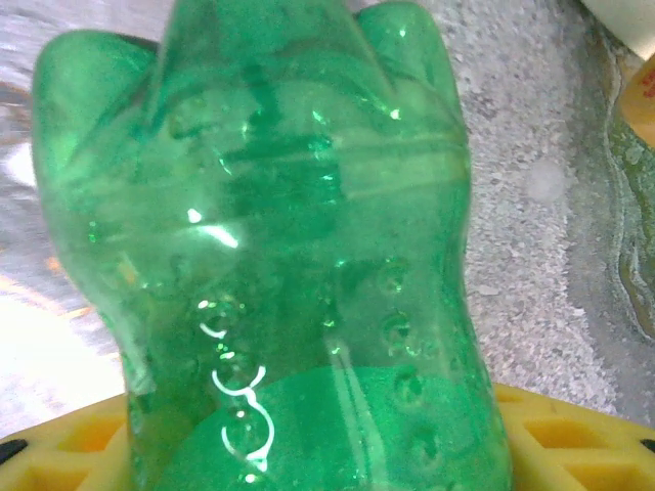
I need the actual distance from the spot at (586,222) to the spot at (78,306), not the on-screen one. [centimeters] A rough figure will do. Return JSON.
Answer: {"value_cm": 14}
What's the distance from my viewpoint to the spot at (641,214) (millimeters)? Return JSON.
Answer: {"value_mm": 115}
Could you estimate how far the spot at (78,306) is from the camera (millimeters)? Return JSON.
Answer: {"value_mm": 97}
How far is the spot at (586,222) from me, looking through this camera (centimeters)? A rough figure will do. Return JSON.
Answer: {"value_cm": 11}
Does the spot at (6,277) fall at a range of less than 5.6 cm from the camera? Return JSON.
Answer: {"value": false}
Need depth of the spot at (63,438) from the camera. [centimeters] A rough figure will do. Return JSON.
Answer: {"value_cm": 7}
